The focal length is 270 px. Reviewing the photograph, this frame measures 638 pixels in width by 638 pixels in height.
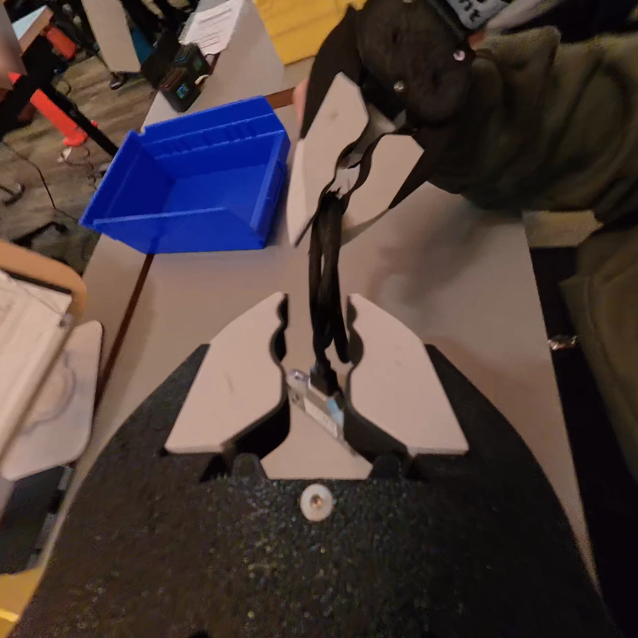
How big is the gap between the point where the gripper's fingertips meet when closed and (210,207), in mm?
454

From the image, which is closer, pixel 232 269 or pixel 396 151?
pixel 396 151

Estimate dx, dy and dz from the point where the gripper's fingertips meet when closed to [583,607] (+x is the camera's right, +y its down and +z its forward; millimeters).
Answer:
(41, 55, -102)

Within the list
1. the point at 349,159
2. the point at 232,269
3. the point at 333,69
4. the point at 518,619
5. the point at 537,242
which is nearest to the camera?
the point at 518,619

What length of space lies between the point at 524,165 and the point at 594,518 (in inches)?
12.72

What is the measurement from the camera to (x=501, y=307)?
0.955 feet

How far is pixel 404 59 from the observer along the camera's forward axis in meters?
0.148

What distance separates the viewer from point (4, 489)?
396 millimetres

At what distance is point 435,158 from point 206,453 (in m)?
0.195

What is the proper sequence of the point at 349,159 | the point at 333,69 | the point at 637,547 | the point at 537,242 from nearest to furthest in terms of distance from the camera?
the point at 333,69 → the point at 349,159 → the point at 637,547 → the point at 537,242

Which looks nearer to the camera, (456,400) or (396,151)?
(456,400)

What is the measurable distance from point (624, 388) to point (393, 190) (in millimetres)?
253

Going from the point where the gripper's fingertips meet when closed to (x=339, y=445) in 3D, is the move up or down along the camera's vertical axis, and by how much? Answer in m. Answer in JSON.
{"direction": "down", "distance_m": 0.147}

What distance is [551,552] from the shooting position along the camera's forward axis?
4.6 centimetres

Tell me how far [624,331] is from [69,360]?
2.359 feet

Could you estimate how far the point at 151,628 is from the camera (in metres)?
0.036

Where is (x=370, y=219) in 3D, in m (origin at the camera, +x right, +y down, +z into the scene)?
(0.032, -0.061, 0.164)

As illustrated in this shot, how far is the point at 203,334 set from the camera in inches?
15.65

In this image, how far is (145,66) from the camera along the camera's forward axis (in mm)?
582

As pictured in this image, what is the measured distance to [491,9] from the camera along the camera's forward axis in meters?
0.133

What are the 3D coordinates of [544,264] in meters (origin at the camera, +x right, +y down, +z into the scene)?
(0.278, -0.067, 0.330)

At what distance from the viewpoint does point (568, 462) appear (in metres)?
0.230

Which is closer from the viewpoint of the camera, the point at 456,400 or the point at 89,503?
the point at 89,503

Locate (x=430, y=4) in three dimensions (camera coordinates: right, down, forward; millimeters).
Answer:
(61, -172, 146)

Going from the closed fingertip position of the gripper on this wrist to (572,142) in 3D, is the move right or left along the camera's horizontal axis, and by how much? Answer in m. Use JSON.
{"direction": "right", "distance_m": 0.225}

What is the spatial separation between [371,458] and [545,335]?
0.290 meters

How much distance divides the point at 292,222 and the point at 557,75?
0.253m
